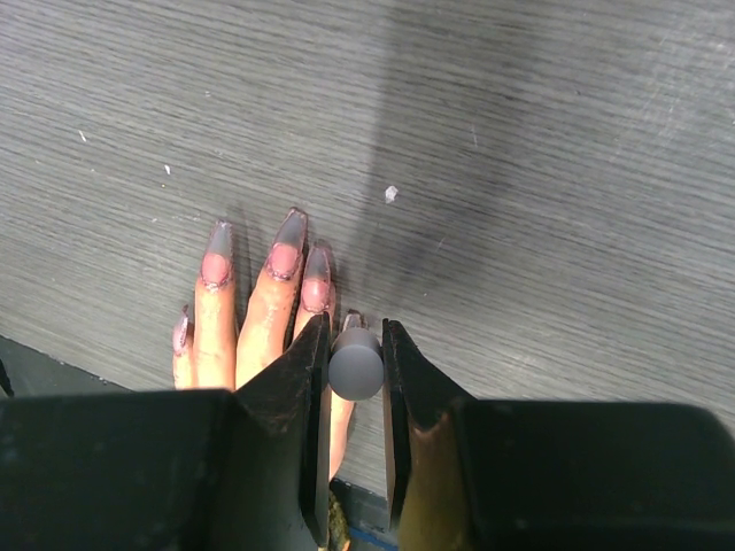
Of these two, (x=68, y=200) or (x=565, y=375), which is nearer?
(x=565, y=375)

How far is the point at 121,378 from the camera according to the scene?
267mm

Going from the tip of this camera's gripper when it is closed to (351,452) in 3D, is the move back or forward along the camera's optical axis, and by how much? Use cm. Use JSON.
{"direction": "forward", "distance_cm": 8.4}

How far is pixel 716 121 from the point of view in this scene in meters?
0.095

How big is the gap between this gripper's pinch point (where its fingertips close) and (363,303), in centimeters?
1.5

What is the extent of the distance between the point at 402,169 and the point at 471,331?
0.062 m

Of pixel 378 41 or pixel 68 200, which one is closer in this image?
pixel 378 41

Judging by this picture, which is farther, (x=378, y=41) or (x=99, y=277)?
(x=99, y=277)

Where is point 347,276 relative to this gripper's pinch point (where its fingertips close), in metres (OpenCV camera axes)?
(-0.005, -0.018, 0.007)

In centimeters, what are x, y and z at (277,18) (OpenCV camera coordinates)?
(-2.3, -6.3, 11.0)

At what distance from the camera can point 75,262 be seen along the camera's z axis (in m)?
0.206

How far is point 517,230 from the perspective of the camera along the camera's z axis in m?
0.125

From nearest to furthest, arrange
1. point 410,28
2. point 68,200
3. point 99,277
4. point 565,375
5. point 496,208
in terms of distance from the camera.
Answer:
1. point 410,28
2. point 496,208
3. point 565,375
4. point 68,200
5. point 99,277

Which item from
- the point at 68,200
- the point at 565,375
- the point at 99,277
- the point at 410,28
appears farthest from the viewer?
the point at 99,277

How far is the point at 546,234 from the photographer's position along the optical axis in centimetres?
12.3

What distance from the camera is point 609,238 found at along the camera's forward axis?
0.118m

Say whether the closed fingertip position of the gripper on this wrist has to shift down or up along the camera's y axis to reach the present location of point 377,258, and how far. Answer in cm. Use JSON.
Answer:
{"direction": "up", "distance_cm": 2.3}

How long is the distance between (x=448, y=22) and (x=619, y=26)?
0.035 meters

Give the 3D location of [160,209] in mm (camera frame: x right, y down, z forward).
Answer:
(-77, -24, 166)

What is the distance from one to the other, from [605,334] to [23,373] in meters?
0.363

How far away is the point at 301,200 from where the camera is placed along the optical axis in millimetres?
142

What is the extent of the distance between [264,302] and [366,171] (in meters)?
0.059

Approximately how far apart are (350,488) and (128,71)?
0.755ft

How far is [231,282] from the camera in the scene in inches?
6.25

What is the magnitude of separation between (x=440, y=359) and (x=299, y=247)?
0.219 ft

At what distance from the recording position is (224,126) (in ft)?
0.442

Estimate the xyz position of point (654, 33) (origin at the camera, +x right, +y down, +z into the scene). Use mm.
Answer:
(57, -48, 89)
